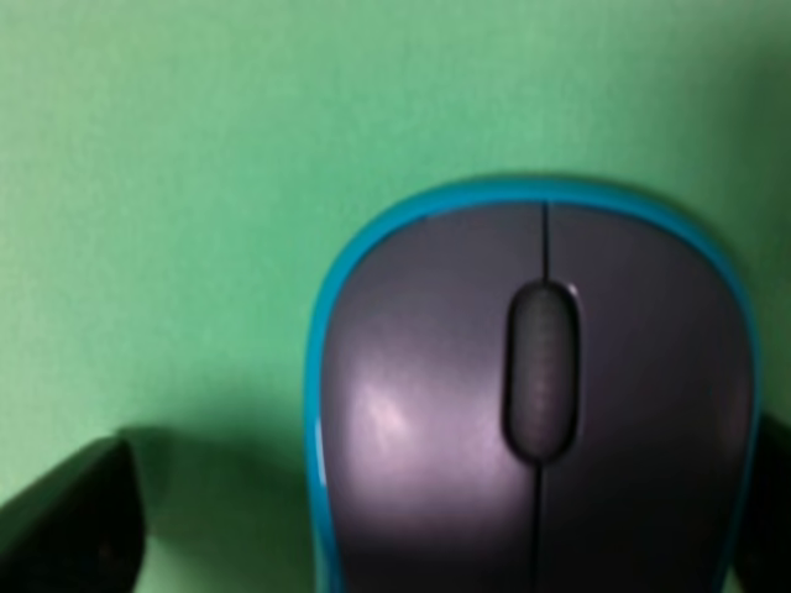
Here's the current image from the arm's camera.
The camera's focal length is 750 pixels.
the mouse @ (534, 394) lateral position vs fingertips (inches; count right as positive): 0.5
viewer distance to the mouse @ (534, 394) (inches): 3.6
